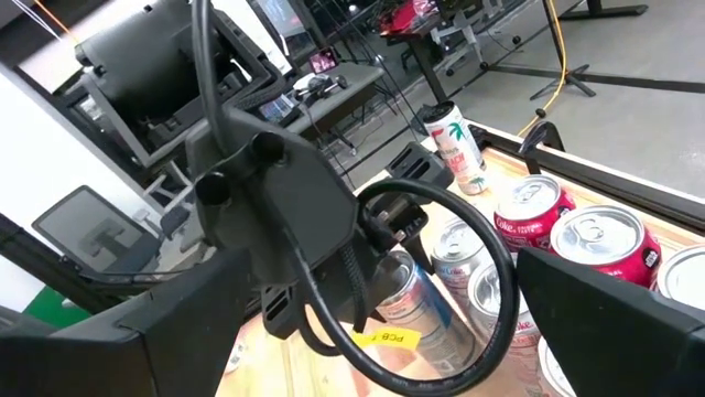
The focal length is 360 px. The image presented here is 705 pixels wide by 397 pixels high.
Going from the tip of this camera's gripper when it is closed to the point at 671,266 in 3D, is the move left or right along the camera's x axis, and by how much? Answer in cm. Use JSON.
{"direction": "right", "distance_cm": 16.5}

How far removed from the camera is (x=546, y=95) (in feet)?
7.632

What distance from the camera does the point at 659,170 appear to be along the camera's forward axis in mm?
1462

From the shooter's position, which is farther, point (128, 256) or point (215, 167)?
point (128, 256)

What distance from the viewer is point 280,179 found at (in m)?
0.145

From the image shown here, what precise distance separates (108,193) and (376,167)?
2341mm

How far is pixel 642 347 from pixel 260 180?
0.124 metres

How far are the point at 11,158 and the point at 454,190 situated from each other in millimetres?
3537

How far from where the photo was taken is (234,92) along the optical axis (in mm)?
185

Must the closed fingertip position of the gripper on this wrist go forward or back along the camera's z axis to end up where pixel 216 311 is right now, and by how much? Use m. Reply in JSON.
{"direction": "back", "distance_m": 0.026}

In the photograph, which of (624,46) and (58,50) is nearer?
(624,46)

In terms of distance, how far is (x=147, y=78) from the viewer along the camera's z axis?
17.9cm

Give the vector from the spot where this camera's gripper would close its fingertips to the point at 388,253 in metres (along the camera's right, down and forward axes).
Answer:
(0.006, 0.013, 0.095)

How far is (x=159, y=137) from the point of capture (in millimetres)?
179

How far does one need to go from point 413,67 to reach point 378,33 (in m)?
0.642

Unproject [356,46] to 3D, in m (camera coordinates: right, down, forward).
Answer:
(-0.029, -1.414, 3.327)

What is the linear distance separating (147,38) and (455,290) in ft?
0.921

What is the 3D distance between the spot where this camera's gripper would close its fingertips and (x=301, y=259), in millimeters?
55

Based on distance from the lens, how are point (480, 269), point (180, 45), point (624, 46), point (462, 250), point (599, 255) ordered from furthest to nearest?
point (624, 46), point (462, 250), point (480, 269), point (599, 255), point (180, 45)

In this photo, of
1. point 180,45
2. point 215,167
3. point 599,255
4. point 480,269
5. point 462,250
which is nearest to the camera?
point 215,167

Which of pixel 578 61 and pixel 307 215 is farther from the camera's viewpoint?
pixel 578 61

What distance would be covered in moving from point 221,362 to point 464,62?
381.2 centimetres

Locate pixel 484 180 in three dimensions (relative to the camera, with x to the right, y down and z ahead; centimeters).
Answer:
(20.9, -3.0, 59.7)

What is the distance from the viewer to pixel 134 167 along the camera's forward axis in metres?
3.224

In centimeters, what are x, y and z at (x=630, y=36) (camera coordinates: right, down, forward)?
(177.5, -105.5, 231.0)

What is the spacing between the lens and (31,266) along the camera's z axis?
1.780 feet

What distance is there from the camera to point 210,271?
8.3cm
